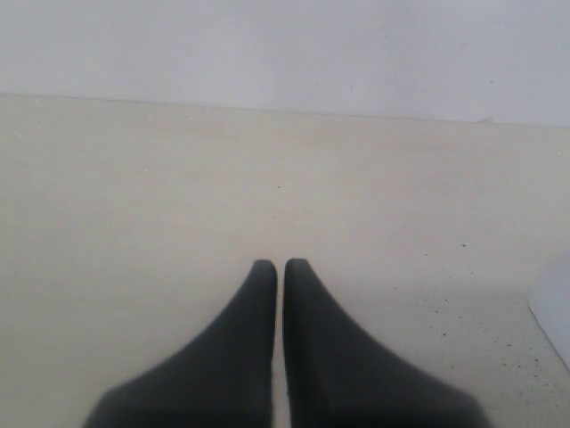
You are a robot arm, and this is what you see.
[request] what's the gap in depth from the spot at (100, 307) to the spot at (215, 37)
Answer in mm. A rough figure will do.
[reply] 285 mm
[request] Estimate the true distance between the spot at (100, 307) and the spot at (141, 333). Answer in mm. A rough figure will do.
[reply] 43 mm
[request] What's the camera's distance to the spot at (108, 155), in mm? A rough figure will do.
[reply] 516 mm
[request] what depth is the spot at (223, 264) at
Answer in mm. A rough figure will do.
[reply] 355 mm
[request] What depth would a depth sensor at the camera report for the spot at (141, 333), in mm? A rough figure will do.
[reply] 297 mm
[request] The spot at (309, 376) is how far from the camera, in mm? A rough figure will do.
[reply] 64 mm
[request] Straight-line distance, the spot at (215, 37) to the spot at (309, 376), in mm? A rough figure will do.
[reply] 597 mm
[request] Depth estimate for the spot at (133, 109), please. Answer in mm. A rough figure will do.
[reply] 641 mm
